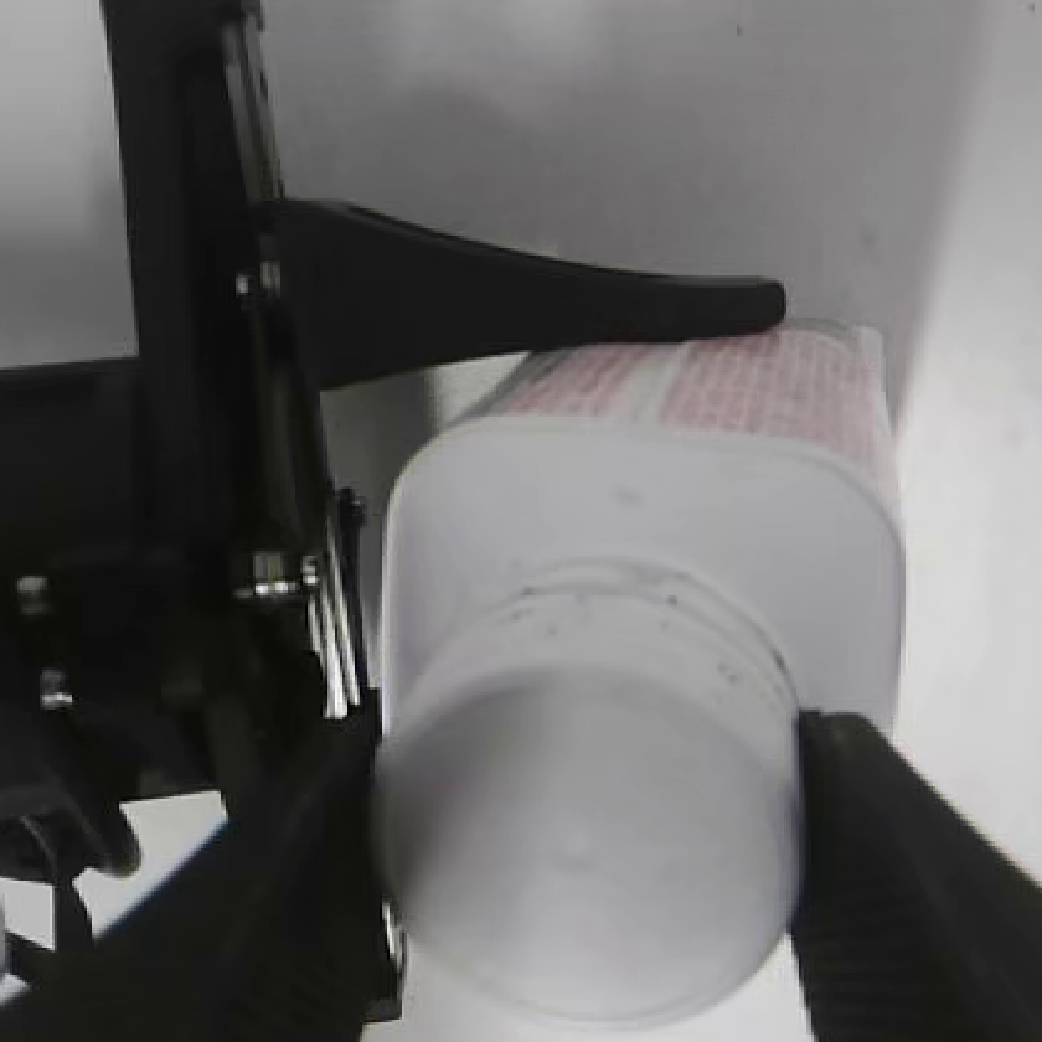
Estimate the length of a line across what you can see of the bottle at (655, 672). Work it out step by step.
Physical size: about 5.6 cm
Endpoints: (382, 665), (898, 680)
Apparent size = sqrt((898 - 382)^2 + (680 - 665)^2) = 516 px
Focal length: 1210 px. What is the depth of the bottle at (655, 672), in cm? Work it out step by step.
Distance = focal length * physical size / apparent size = 1210 * 5.6 / 516 = 13.1 cm
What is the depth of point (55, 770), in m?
0.156
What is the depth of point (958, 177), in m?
0.195
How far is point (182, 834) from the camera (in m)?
0.269
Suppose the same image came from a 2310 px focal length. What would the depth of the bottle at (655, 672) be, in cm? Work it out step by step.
Distance = focal length * physical size / apparent size = 2310 * 5.6 / 516 = 25.1 cm
